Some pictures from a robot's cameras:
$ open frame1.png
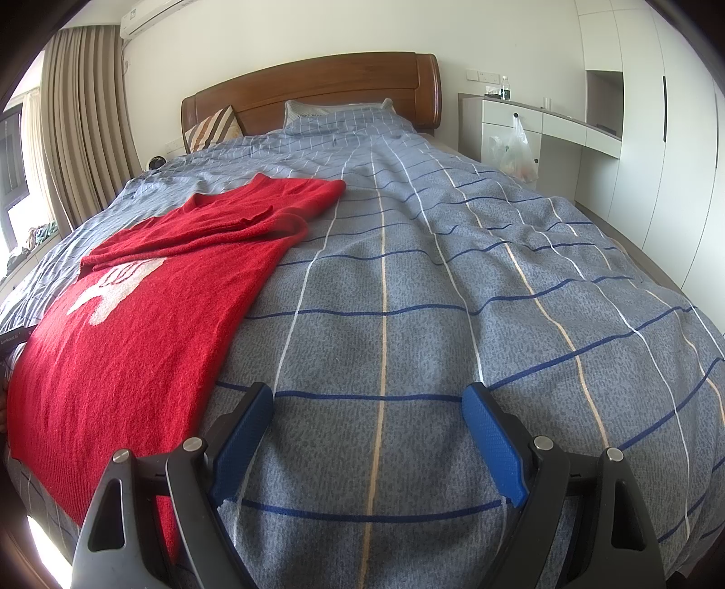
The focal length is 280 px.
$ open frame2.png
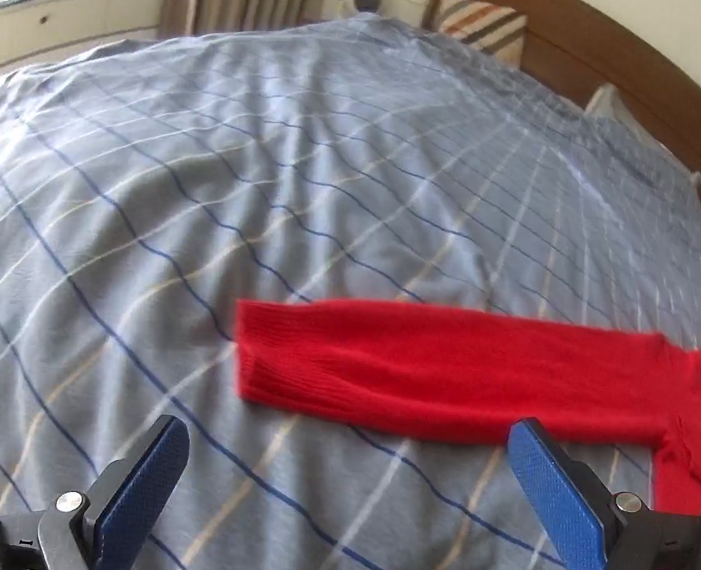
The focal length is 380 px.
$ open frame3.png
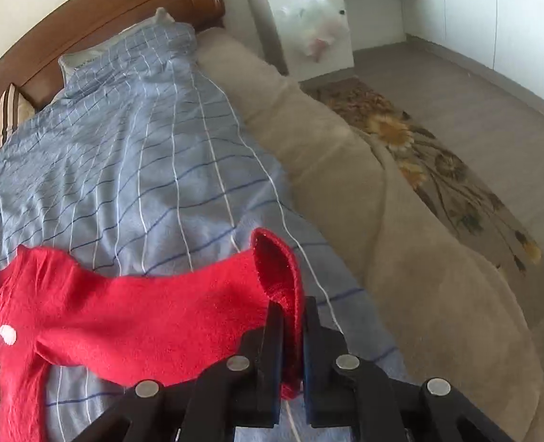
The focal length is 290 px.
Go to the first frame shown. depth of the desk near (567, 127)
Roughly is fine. roughly 109 cm
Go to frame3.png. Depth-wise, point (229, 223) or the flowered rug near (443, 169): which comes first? point (229, 223)
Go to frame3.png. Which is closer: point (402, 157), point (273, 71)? point (273, 71)
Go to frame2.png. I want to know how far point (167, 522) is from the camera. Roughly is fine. roughly 12 cm
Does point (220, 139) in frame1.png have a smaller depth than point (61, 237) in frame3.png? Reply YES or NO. NO
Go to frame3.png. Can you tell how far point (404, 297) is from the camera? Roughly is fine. roughly 21 cm
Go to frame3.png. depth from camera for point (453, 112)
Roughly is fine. roughly 114 cm
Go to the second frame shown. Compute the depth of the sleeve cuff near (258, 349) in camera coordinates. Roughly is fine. roughly 18 cm
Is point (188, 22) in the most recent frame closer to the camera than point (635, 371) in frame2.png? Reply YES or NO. NO
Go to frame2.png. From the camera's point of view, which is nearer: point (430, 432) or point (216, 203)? point (430, 432)
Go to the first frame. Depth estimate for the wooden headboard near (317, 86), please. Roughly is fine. roughly 130 cm
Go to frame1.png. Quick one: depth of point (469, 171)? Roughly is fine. roughly 32 cm
